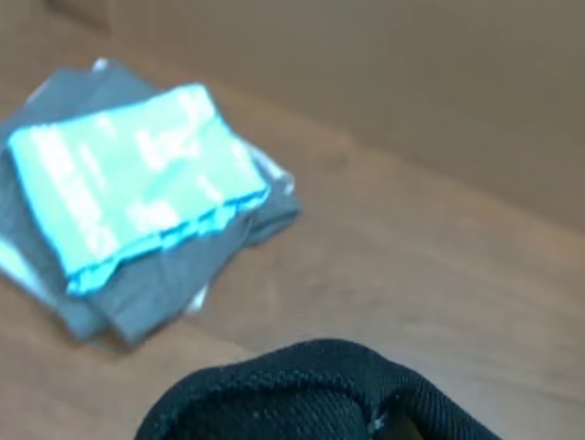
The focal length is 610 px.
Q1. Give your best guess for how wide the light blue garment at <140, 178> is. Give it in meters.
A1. 0.227m

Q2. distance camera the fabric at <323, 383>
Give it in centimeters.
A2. Around 8.8cm.

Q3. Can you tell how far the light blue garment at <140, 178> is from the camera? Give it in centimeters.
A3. About 61.7cm.

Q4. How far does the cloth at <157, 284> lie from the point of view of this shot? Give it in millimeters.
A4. I'd say 587mm.

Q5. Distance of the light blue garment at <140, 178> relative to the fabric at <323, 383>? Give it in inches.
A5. Just about 22.6in.

